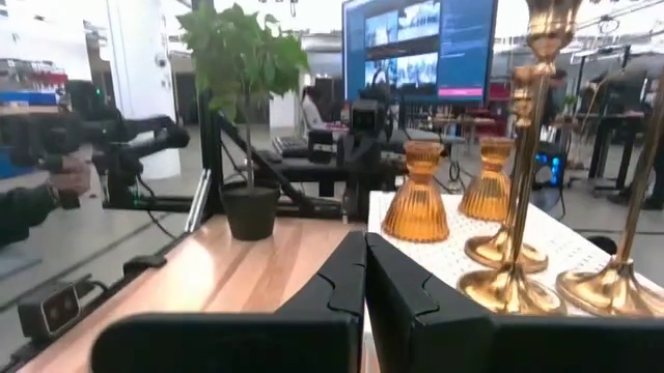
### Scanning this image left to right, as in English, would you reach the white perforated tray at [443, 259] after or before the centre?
after

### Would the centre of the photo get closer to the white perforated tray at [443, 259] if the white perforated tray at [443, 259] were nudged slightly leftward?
yes

